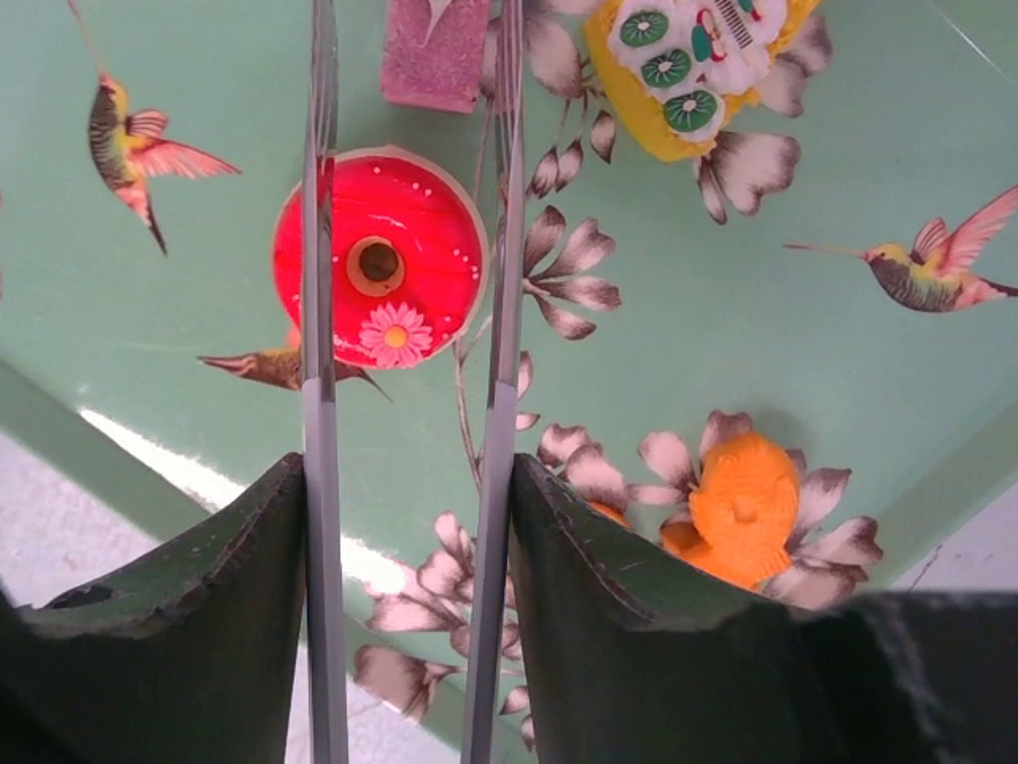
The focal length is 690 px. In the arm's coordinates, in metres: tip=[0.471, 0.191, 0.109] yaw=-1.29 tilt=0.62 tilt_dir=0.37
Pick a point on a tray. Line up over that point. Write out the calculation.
Tray: at (753, 327)
Going straight down, the gripper lands at: (428, 363)
Gap right in the picture: about 0.110 m
Gap up in the picture: about 0.012 m
Picture right, in the arm's axes = (cos(yaw), sin(yaw)) = (cos(-1.29), sin(-1.29)) = (0.277, -0.961)
Picture up, in the arm's axes = (-sin(yaw), cos(yaw)) = (0.961, 0.277)
Move = gap right * picture right + gap up * picture up = 0.110 * (0.277, -0.961) + 0.012 * (0.961, 0.277) = (0.042, -0.102) m
New position = tip + move = (0.471, 0.191) + (0.042, -0.102) = (0.513, 0.089) m
Length of the move = sqrt(0.042^2 + (-0.102)^2) = 0.110 m
Lined up already (within 0.02 m)? 0.110 >= 0.02, so no
